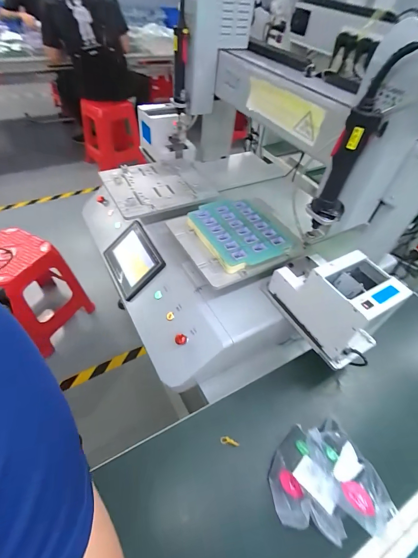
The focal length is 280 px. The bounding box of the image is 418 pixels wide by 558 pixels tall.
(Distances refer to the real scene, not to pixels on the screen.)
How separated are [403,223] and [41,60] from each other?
8.628 feet

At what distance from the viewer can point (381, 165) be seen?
0.471 meters

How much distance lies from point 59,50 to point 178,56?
1.896 m

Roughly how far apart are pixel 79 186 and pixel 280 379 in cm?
226.2

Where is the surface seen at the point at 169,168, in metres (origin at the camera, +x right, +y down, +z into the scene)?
(-0.124, -0.348, 0.896)

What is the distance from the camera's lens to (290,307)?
2.013 ft

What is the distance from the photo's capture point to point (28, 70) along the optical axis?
6.895ft

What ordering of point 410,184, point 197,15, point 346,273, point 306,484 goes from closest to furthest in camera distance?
point 306,484
point 346,273
point 410,184
point 197,15

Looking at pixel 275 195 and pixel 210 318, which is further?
pixel 275 195

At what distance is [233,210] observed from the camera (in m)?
0.733

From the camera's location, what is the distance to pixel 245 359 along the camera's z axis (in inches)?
28.02

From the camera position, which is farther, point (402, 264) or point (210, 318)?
point (402, 264)

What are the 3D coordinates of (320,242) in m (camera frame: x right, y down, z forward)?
(0.317, -0.102, 0.806)

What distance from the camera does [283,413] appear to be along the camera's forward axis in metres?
0.609

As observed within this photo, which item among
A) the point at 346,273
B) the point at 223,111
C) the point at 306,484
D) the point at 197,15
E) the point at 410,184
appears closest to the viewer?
the point at 306,484

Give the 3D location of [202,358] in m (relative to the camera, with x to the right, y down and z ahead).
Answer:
(-0.015, 0.166, 0.599)

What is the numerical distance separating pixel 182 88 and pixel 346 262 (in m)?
0.706

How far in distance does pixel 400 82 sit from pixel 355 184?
0.149 m

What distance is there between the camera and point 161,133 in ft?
3.283

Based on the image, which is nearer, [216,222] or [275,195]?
[216,222]

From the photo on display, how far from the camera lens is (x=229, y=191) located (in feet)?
3.174

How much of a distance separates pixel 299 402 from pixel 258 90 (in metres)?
0.729

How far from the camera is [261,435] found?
604mm
